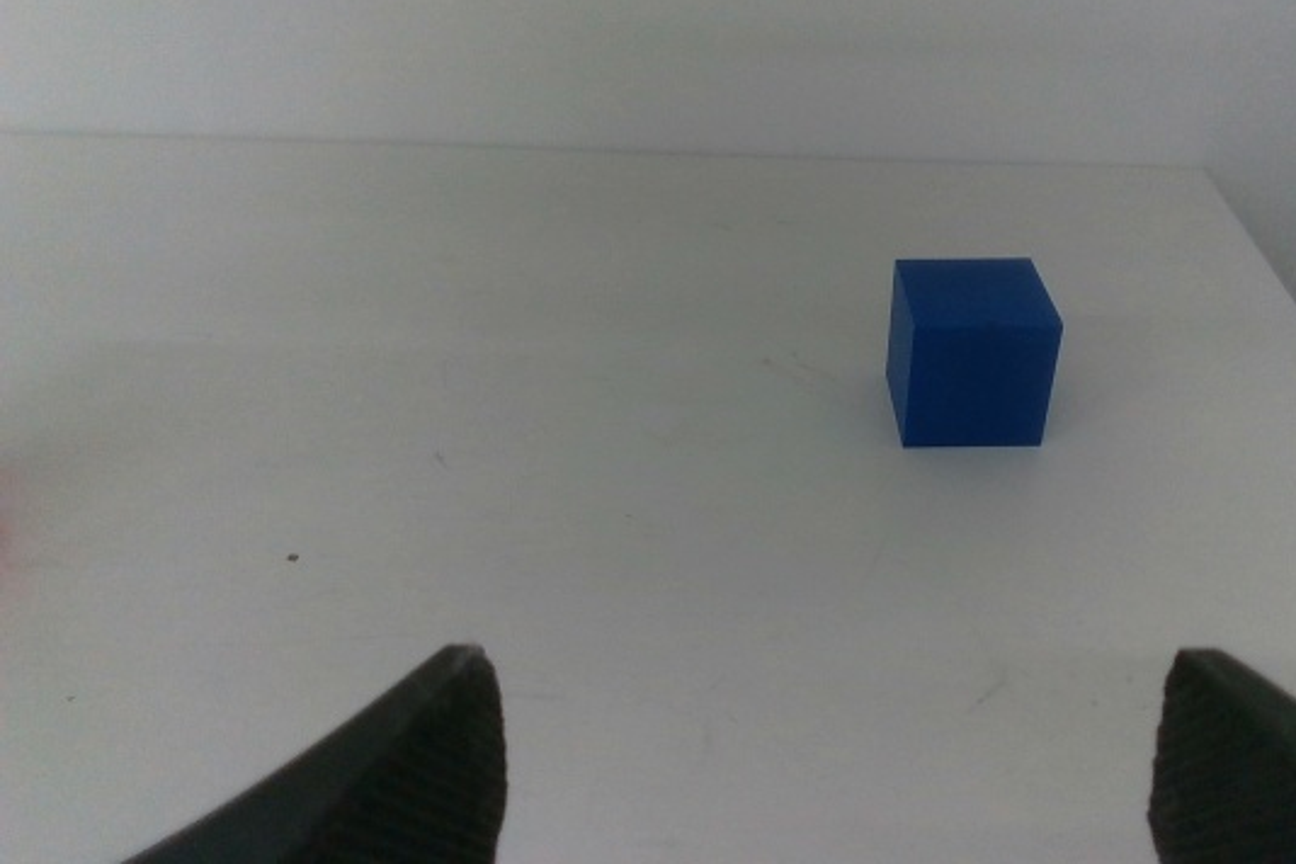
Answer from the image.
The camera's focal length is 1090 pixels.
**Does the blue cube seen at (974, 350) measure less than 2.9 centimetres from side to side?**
no

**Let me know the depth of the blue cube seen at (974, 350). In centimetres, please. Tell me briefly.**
Its depth is about 37.6 centimetres.

